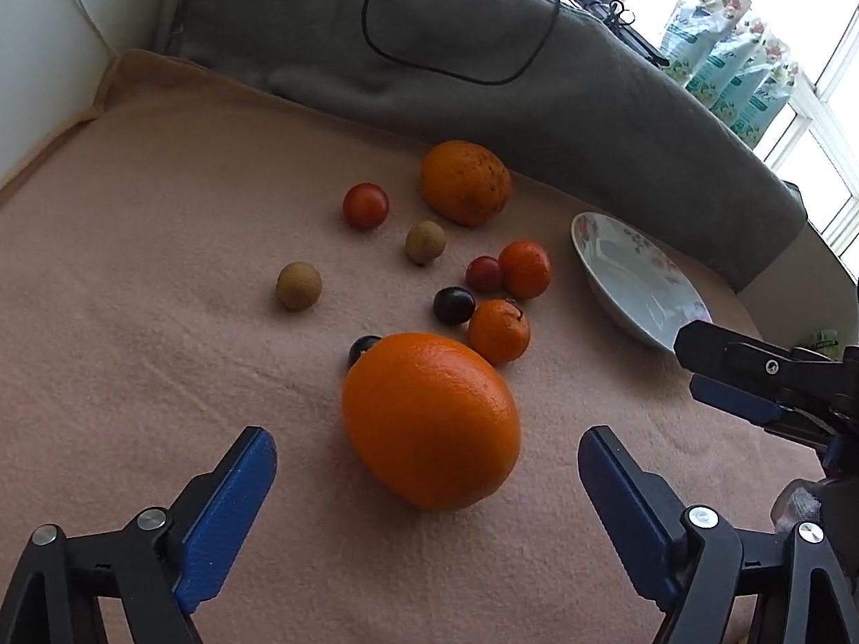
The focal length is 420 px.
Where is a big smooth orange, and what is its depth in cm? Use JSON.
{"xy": [431, 419], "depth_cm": 14.1}
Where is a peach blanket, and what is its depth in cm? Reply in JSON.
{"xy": [92, 353], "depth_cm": 14.5}
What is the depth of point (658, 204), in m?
0.438
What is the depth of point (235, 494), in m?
0.083
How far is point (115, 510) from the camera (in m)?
0.112
